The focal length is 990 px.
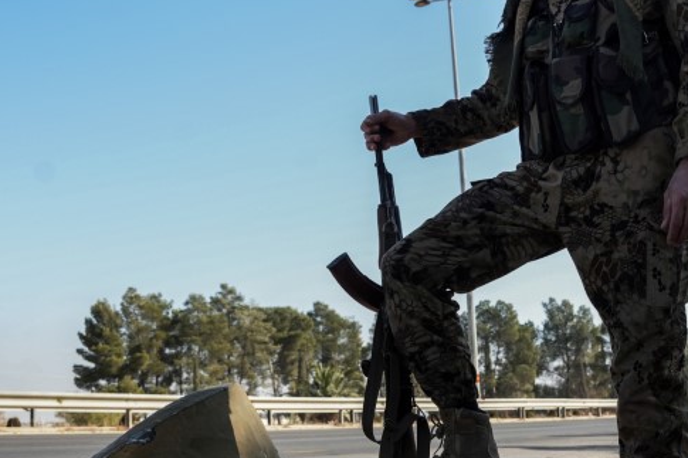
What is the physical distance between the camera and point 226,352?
5725cm

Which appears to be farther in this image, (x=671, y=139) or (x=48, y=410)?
(x=48, y=410)

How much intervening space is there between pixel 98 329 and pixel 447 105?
189 feet

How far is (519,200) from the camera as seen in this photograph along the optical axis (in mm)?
3075

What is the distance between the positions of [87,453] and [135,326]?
152ft

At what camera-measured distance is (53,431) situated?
19442mm

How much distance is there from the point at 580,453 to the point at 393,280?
10279mm

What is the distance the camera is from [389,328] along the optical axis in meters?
3.21

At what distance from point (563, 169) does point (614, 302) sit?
43 centimetres

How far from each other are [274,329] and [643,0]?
6321 centimetres

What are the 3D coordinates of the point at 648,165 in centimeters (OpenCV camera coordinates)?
(89, -19, 295)

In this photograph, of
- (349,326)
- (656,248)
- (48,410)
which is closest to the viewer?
(656,248)

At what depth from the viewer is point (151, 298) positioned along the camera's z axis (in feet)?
191

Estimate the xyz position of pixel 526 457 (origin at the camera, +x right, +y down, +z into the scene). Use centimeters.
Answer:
(213, 267, 1171)

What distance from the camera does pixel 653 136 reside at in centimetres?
297

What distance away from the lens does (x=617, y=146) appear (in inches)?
118

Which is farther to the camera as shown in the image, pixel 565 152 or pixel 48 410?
pixel 48 410

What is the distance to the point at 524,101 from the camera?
10.8 ft

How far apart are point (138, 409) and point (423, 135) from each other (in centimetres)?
2003

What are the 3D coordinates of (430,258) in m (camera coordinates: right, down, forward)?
(0.26, 0.09, 3.07)

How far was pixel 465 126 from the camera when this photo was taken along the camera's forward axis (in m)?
3.56

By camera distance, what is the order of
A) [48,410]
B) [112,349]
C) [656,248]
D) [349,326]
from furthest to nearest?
[349,326]
[112,349]
[48,410]
[656,248]

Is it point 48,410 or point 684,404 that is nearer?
point 684,404
